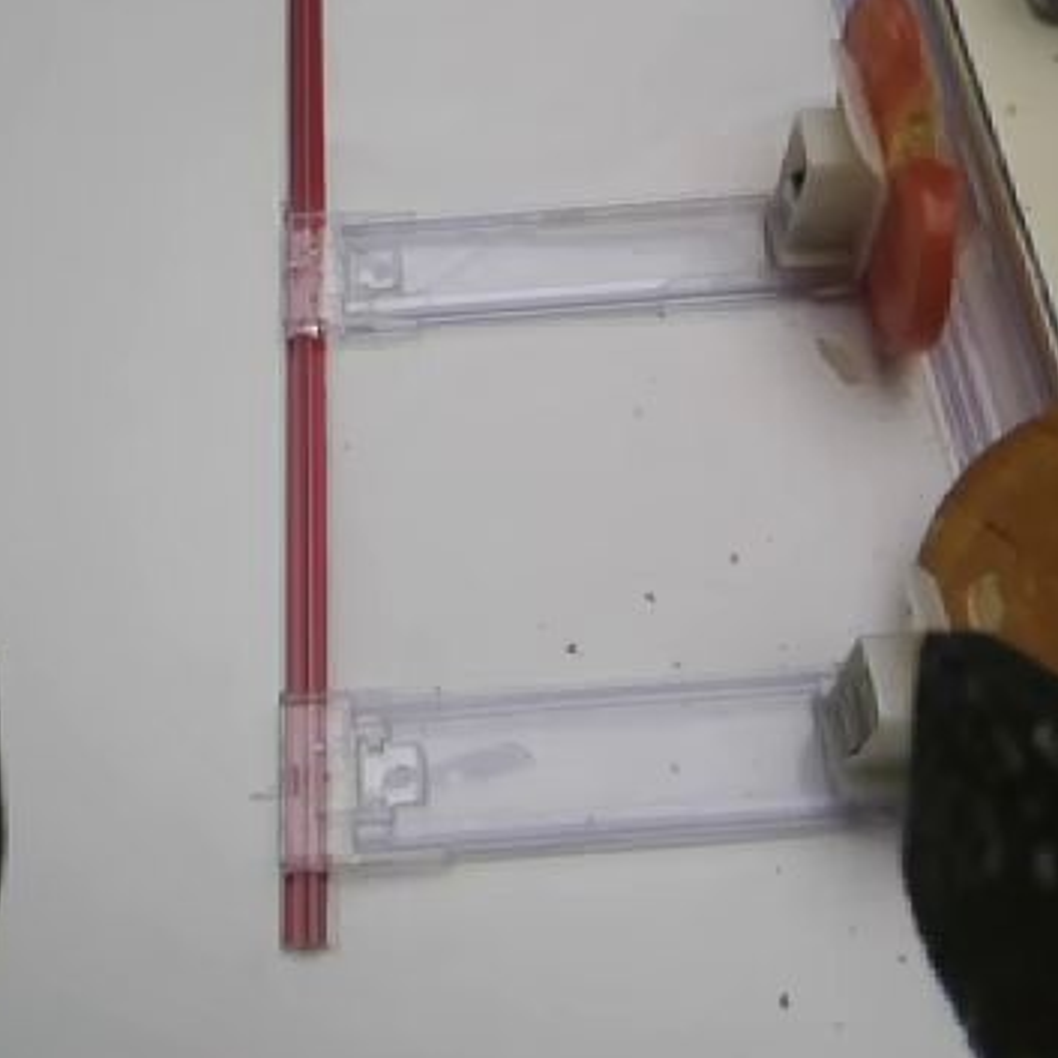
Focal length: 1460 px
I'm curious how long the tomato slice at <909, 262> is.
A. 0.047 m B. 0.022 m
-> A. 0.047 m
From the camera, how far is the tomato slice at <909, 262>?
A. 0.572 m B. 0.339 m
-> B. 0.339 m
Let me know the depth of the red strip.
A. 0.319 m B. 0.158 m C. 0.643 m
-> A. 0.319 m
